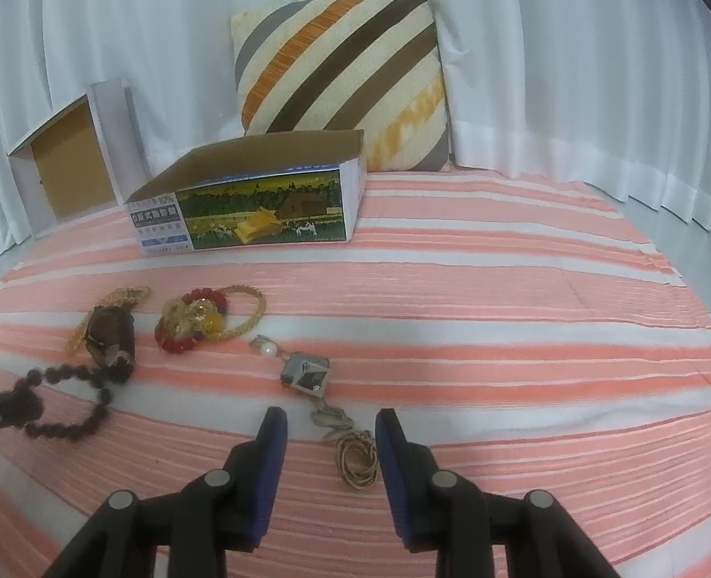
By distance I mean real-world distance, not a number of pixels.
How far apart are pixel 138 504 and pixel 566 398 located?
22.3cm

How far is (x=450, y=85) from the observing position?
49.6 cm

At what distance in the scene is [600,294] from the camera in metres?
0.256

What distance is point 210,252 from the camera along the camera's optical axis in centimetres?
35.0

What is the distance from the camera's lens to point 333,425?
16.8cm

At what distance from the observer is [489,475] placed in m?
0.137

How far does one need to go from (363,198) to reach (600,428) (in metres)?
0.394

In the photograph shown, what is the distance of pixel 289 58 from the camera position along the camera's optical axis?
0.469 metres

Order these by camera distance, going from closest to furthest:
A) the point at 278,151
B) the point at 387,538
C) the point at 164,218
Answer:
the point at 387,538, the point at 164,218, the point at 278,151

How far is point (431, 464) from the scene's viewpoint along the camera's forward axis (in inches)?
3.07

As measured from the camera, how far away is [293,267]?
1.010 ft

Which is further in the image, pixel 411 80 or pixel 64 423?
pixel 411 80

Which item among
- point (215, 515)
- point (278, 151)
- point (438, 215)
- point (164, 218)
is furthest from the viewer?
point (278, 151)

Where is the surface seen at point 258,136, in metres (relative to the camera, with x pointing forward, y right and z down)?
(0.453, -0.144, -0.240)

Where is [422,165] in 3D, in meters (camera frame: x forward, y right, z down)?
(0.550, 0.121, -0.222)

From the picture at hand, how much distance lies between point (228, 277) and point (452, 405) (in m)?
0.233

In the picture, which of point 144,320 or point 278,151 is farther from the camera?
point 278,151

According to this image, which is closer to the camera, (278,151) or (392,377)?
(392,377)

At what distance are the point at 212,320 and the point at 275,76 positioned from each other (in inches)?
18.85

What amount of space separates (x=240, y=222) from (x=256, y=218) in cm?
1.9

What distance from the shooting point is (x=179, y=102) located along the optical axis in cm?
51.8

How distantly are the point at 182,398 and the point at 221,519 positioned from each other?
0.153 meters

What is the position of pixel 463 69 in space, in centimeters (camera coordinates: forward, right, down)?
(47.7, 20.2, -40.5)
